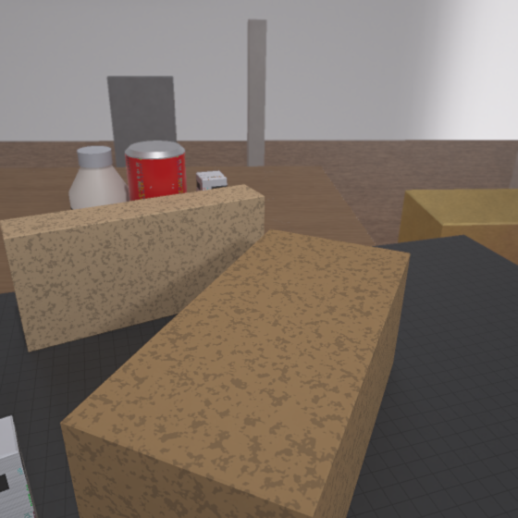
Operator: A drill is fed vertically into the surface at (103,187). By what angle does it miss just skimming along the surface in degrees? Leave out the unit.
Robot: 30
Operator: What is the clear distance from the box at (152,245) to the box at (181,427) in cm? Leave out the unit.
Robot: 6.1
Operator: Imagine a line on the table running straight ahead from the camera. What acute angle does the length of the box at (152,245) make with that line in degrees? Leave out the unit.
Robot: 61
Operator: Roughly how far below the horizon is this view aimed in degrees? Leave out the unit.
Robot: 26
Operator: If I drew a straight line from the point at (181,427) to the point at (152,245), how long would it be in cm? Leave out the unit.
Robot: 23.4
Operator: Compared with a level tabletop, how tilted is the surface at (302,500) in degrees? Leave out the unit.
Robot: 0
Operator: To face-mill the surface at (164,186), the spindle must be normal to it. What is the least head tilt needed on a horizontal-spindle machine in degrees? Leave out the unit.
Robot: 0
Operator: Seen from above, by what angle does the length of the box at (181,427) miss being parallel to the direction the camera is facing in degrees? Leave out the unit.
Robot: 23
